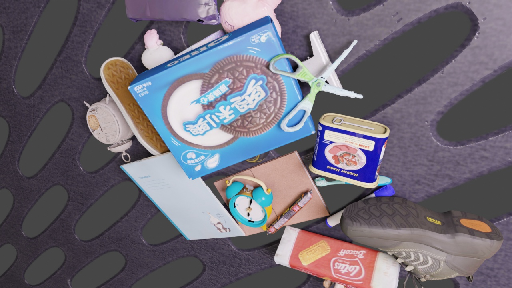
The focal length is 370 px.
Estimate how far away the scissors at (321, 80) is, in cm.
55.4
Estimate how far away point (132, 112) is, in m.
0.71
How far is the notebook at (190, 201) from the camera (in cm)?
79.4
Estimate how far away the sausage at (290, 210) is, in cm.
71.7
